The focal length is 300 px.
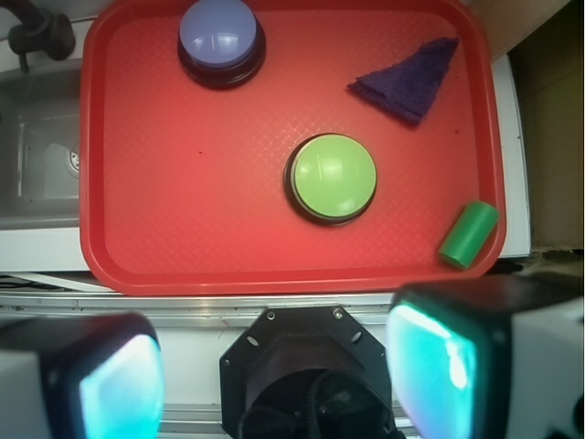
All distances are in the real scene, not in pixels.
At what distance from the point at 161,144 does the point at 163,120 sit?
0.025m

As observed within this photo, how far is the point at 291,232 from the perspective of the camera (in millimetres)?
299

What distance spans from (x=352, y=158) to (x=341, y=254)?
0.306 ft

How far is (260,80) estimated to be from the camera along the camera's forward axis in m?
0.304

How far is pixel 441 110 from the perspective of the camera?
30.8cm

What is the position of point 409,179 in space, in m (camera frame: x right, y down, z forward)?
(0.135, -0.045, 0.304)

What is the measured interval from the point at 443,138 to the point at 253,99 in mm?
201

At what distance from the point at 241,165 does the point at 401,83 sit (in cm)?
18.4

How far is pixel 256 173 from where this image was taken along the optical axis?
0.987 ft

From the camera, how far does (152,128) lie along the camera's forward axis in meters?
0.300

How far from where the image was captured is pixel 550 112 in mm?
277

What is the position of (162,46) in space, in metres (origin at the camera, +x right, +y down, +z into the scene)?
(-0.121, -0.185, 0.303)

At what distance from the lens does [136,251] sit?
11.58 inches

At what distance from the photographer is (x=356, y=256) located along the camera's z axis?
0.299 metres

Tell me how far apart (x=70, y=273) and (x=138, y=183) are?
0.119m

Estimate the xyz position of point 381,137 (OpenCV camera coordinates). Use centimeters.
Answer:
(10.6, -8.8, 30.5)

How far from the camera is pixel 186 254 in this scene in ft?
0.969

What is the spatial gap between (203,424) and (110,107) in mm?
336
